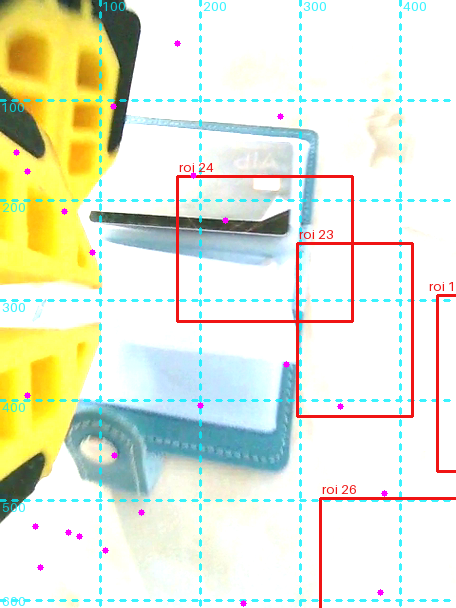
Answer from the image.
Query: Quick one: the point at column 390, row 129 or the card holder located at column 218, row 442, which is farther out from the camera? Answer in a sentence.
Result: Of the card holder located at column 218, row 442 and the point at column 390, row 129, the one with the larger depth is the point at column 390, row 129.
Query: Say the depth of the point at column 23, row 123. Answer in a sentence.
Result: The point at column 23, row 123 has a depth from the camera of 58 millimetres.
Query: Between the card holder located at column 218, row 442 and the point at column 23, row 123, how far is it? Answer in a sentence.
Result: The distance of the point at column 23, row 123 from the card holder located at column 218, row 442 is about 106 millimetres.
